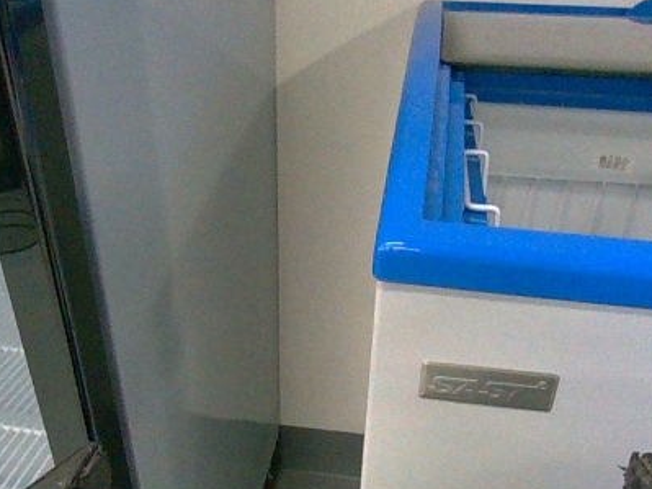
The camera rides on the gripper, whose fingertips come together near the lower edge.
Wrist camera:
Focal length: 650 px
To line the gripper up with the silver badge, it needs to move 8 cm to the right.
For the fingertips to be even with the silver badge, the arm must advance 20 cm.
